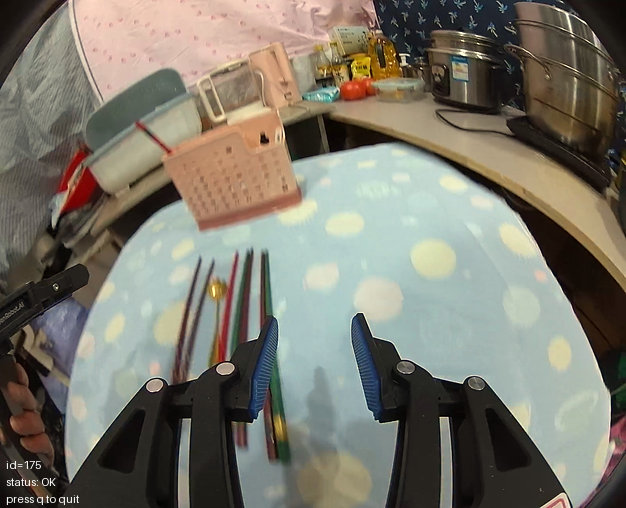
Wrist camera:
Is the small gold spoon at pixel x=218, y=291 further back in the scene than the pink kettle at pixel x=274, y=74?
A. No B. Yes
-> A. No
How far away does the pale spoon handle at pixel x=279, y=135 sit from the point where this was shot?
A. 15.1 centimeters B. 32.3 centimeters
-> B. 32.3 centimeters
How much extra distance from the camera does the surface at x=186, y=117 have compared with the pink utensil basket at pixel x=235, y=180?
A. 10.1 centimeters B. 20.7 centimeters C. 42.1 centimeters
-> B. 20.7 centimeters
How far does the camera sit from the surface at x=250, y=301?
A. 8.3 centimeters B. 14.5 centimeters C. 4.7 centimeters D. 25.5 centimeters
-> D. 25.5 centimeters
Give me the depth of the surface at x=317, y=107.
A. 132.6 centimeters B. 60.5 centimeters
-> B. 60.5 centimeters
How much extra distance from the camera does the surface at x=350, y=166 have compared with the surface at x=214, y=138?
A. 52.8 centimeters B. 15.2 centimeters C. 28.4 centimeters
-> B. 15.2 centimeters
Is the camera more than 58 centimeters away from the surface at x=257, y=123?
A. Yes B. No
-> B. No
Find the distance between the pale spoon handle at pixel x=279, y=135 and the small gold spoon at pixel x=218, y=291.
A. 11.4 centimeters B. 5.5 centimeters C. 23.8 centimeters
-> C. 23.8 centimeters
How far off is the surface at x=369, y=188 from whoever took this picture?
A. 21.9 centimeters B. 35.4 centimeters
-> B. 35.4 centimeters
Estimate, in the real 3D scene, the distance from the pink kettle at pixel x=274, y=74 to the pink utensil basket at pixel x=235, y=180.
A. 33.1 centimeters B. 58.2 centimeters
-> B. 58.2 centimeters
